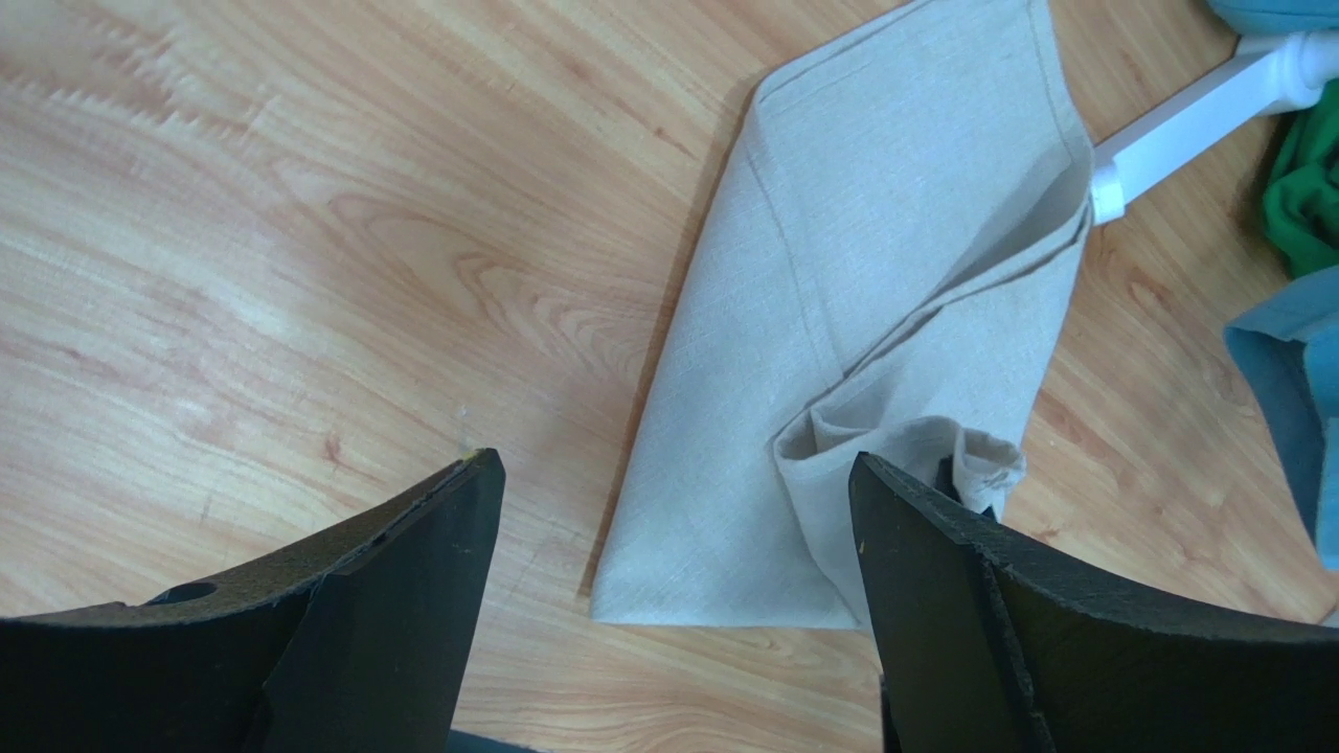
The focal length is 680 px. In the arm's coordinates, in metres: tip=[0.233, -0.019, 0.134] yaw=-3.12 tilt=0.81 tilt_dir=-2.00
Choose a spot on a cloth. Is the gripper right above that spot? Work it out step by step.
Cloth: pixel (881, 280)
Where the gripper would land: (541, 381)
Error right in the image: about 0.161 m
Error up in the image: about 0.040 m
Image right, in the arm's axes = (cos(yaw), sin(yaw)) = (cos(-3.12), sin(-3.12)) = (-1.000, -0.022)
Image up, in the arm's axes = (-sin(yaw), cos(yaw)) = (0.022, -1.000)
Move = error right * image right + error up * image up = 0.161 * (-1.000, -0.022) + 0.040 * (0.022, -1.000) = (-0.160, -0.044) m
New position = tip + move = (0.233, -0.019) + (-0.160, -0.044) = (0.073, -0.063) m
Length of the move = sqrt((-0.160)^2 + (-0.044)^2) = 0.166 m
Lined up (within 0.02 m)? 0.166 >= 0.02, so no
